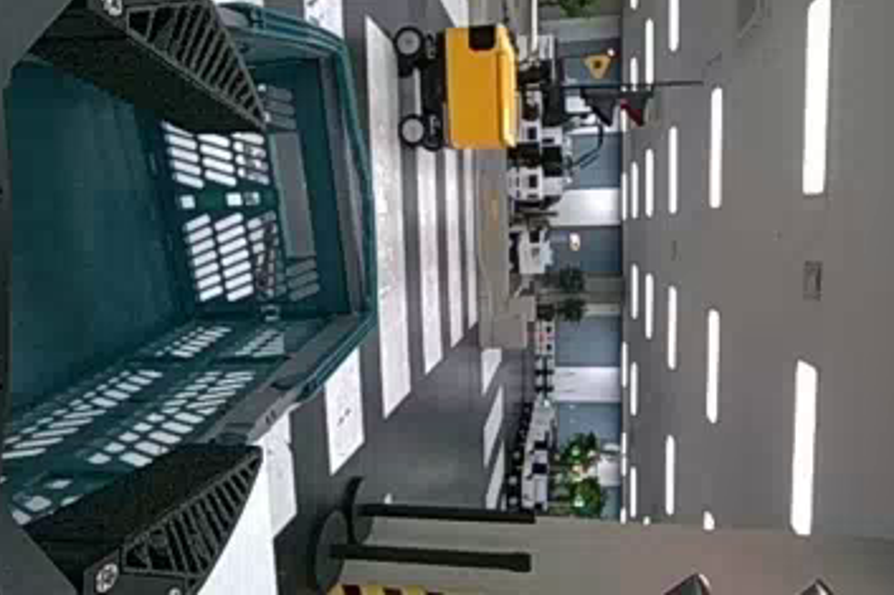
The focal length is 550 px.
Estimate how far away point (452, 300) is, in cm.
502.8
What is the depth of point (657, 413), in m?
9.36
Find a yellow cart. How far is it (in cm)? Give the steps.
Pixel: (462, 56)
Edge pixels: (455, 29), (459, 148)
Span in the image = √((459 − 455)² + (148 − 29)²) = 119 px
Physical span ≈ 70.6 cm
Depth = focal length × physical span / span in the image = 550 × 70.6 / 119 = 326.3 cm
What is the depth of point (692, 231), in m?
6.99
